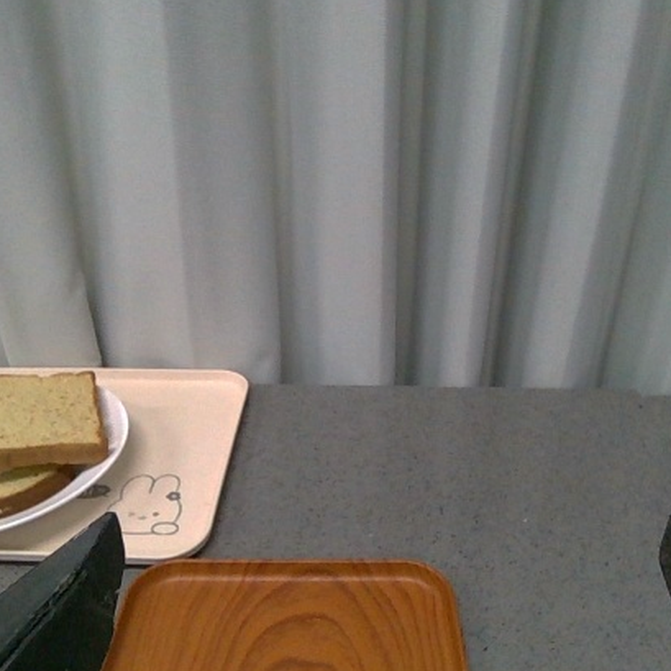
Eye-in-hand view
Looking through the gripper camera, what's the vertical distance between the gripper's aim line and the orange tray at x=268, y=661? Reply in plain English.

Looks like 27.9 cm down.

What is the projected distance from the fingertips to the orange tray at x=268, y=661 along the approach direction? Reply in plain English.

That'd be 18.4 cm.

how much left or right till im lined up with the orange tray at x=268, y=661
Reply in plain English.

Estimate: 4.4 cm left.

